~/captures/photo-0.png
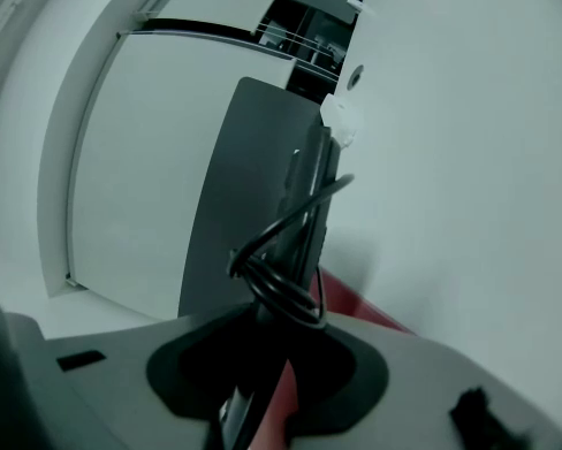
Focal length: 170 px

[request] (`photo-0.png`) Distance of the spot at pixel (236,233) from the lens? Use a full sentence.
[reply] From the lens, the spot at pixel (236,233) is about 44.9 centimeters away.
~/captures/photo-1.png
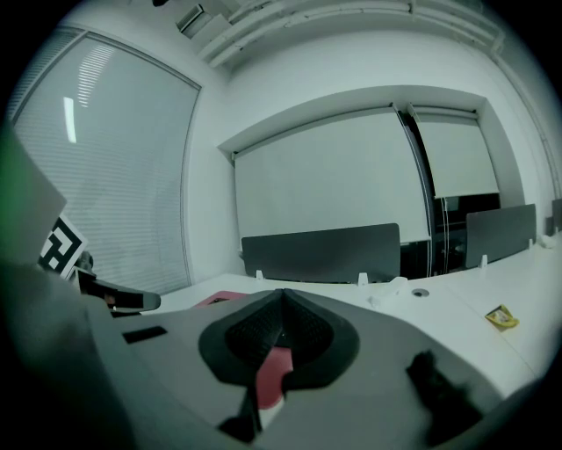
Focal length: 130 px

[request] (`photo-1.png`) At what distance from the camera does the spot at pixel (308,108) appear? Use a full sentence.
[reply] Looking through the camera, the spot at pixel (308,108) is about 66.1 centimeters away.
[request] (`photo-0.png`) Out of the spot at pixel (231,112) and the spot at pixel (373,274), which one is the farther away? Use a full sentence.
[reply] Of the spot at pixel (231,112) and the spot at pixel (373,274), the one farther from the camera is the spot at pixel (231,112).
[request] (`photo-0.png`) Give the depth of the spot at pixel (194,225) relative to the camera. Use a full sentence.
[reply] Judging by eye, the spot at pixel (194,225) is 42.1 centimeters from the camera.
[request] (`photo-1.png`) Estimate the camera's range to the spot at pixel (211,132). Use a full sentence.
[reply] Looking through the camera, the spot at pixel (211,132) is about 88.7 centimeters away.
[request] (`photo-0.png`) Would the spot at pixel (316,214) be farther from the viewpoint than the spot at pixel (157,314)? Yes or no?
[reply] no
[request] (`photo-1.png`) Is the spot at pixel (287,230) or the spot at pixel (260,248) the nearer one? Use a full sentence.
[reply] Of the spot at pixel (287,230) and the spot at pixel (260,248), the shallower in depth is the spot at pixel (260,248).
